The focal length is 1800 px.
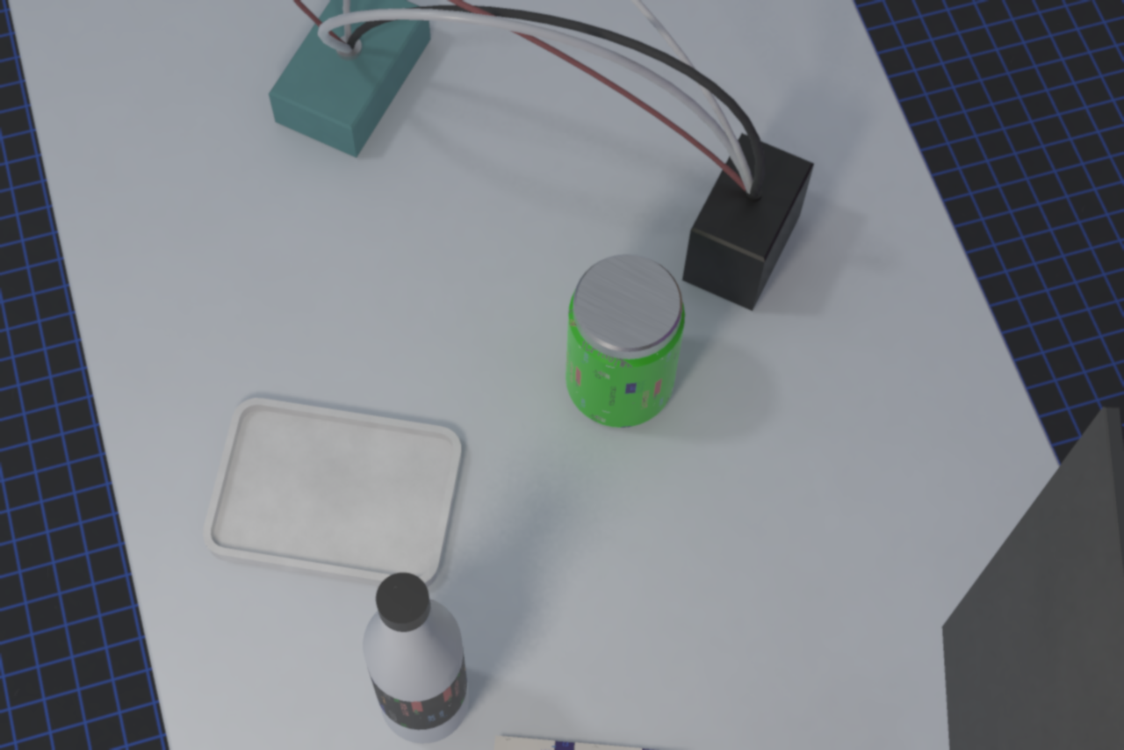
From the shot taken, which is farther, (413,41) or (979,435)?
(413,41)

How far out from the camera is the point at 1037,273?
2297 mm

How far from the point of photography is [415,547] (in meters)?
1.258

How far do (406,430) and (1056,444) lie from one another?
116.0 cm

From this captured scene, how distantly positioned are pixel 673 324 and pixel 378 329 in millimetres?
251

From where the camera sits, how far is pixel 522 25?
1.131m

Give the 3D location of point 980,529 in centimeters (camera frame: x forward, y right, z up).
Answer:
(127.3, 29.6, -10.9)

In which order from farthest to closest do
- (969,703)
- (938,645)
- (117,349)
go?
1. (117,349)
2. (938,645)
3. (969,703)

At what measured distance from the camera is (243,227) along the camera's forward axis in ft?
4.472

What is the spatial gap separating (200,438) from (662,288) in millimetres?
354

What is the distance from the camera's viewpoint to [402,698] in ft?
3.595

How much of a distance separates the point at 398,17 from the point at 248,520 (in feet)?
1.217

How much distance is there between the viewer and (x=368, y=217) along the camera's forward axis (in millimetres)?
1369

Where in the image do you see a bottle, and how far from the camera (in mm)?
(415, 661), 1057 mm

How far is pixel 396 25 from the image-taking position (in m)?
1.388

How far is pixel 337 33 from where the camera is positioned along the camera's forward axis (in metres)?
1.384

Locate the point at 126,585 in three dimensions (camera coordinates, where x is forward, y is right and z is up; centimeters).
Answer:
(210.9, -50.9, -24.6)

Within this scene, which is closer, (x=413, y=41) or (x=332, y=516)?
(x=332, y=516)
